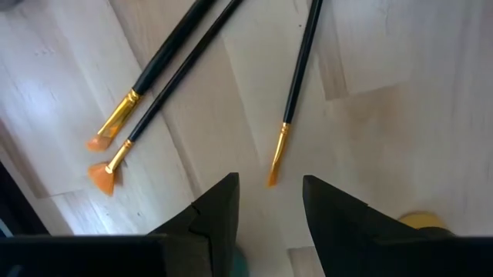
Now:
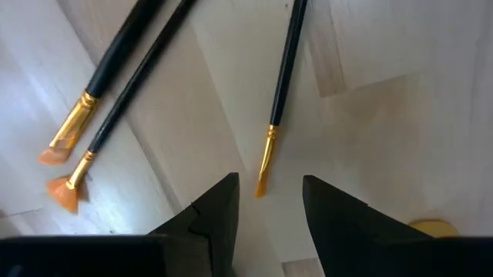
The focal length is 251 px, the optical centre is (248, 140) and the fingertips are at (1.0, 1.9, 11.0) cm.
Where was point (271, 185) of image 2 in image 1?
[282, 175]
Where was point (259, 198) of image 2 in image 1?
[270, 187]
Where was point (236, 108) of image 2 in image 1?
[254, 107]
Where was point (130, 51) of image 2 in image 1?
[171, 58]
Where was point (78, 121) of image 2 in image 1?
[122, 113]
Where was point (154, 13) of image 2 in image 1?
[192, 30]
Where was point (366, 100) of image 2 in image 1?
[365, 104]
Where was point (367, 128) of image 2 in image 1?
[365, 129]
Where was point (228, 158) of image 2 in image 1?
[244, 151]
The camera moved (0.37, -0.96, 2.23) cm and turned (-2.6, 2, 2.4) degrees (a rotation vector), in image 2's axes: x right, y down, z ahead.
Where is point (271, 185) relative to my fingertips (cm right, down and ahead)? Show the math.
In image 1: (282, 175)
Lens distortion: small
Corrected for the turn = (282, 175) rotated by (2.6, -2, -2.4) degrees = (274, 162)
Disparity in y = 162 - 185 = -23 px
Pixels from centre = 162 - 140 = 22 px
Depth = (focal length * move down - pixels from centre * move ahead) / disparity = (251 * (-0.96) - 22 * 2.23) / (-23) = (-240.96 - 49.06) / (-23) = -290.02 / (-23) = 12.6 cm
Right of the camera = (x - centre x) * depth / focal length = (271 - 248) * 12.6 / 251 = 1.2 cm
Down from the camera = (y - centre y) * depth / focal length = (185 - 140) * 12.6 / 251 = 2.3 cm
From the fingertips = (right, down, depth) - fingertips = (1.2, 2.3, 12.6) - (1.0, 1.9, 11.0) = (0.2, 0.4, 1.6) cm
Would the fingertips close on that exact spot? maybe
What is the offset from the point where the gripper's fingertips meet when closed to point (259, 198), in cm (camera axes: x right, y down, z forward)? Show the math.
In image 1: (270, 187)
Lens distortion: small
Corrected for the turn = (270, 187) rotated by (2.6, -2, -2.4) degrees = (263, 174)
Disparity in y = 174 - 198 = -24 px
Pixels from centre = 174 - 140 = 34 px
Depth = (focal length * move down - pixels from centre * move ahead) / disparity = (251 * (-0.96) - 34 * 2.23) / (-24) = (-240.96 - 75.82) / (-24) = -316.78 / (-24) = 13.2 cm
Right of the camera = (x - centre x) * depth / focal length = (259 - 248) * 13.2 / 251 = 0.6 cm
Down from the camera = (y - centre y) * depth / focal length = (198 - 140) * 13.2 / 251 = 3.1 cm
From the fingertips = (right, down, depth) - fingertips = (0.6, 3.1, 13.2) - (1.0, 1.9, 11.0) = (-0.4, 1.2, 2.2) cm
Would the fingertips close on that exact spot? no
